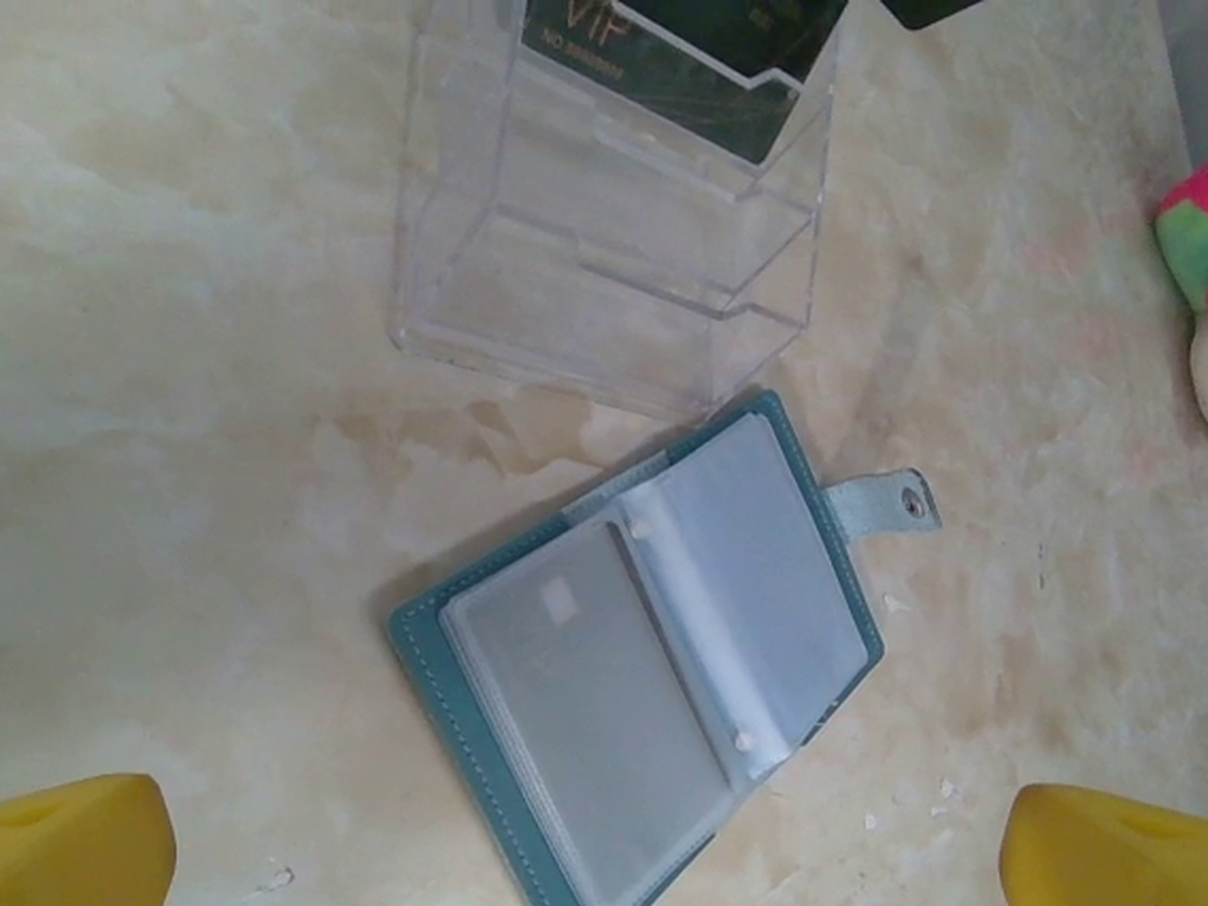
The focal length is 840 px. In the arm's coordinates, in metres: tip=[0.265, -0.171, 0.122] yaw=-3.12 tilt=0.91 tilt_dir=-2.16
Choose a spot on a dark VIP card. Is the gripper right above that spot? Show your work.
Dark VIP card: pixel (756, 37)
Spot straight below the gripper: (282, 773)
Error right in the image ≈ 0.090 m
Error up in the image ≈ 0.196 m
Image right, in the arm's axes = (cos(yaw), sin(yaw)) = (cos(-3.12), sin(-3.12)) = (-1.000, -0.022)
Image up, in the arm's axes = (-sin(yaw), cos(yaw)) = (0.022, -1.000)
Move = error right × image right + error up × image up = 0.090 × (-1.000, -0.022) + 0.196 × (0.022, -1.000) = (-0.086, -0.198) m
New position = tip + move = (0.265, -0.171) + (-0.086, -0.198) = (0.179, -0.369) m
Length of the move = √((-0.086)² + (-0.198)²) = 0.216 m
Lined up (within 0.02 m)? 0.216 ≥ 0.02, so no
